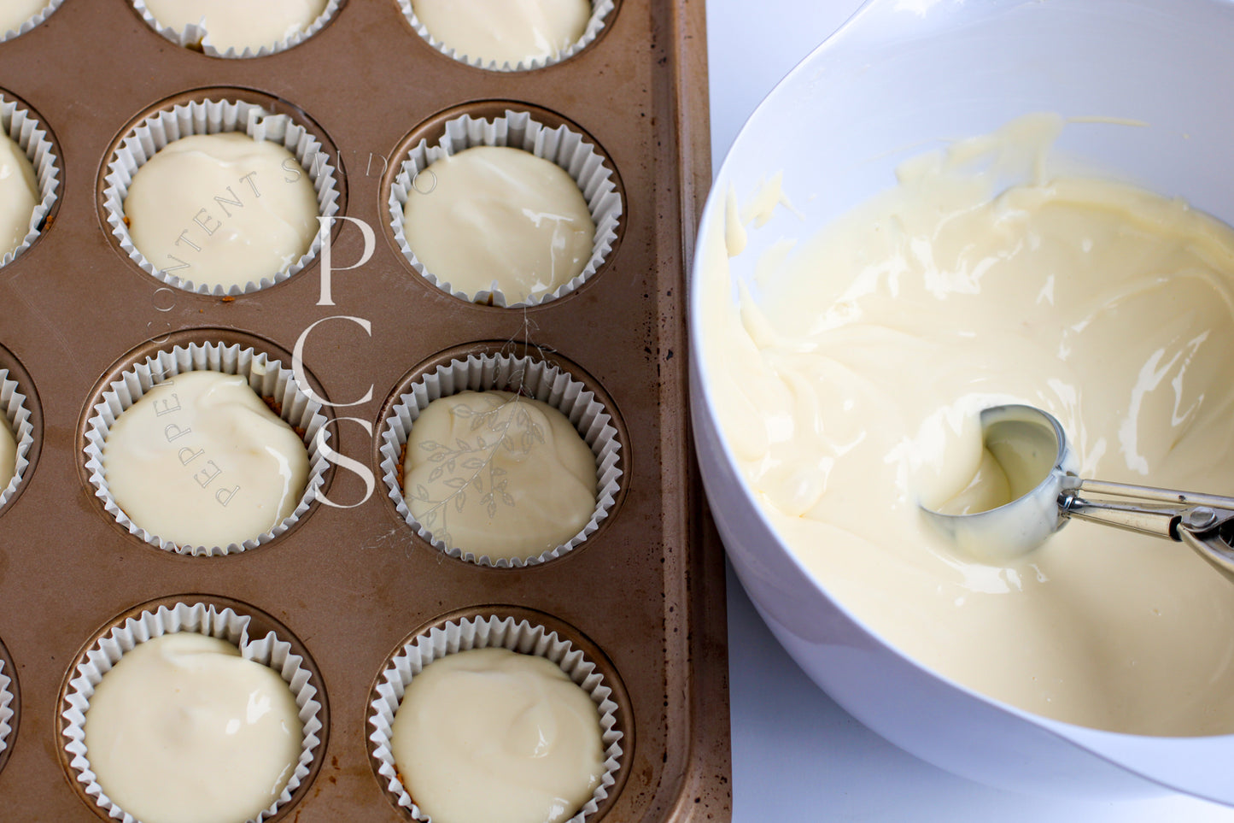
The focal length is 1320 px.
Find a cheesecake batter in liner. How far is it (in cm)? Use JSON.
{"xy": [227, 365], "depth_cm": 39.1}
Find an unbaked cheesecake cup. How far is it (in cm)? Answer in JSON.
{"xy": [515, 382], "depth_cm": 39.5}
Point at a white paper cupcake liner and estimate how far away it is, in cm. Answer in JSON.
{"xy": [490, 639], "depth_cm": 36.9}
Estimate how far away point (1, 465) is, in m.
0.373
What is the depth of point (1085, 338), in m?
0.378
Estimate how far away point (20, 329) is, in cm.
37.5
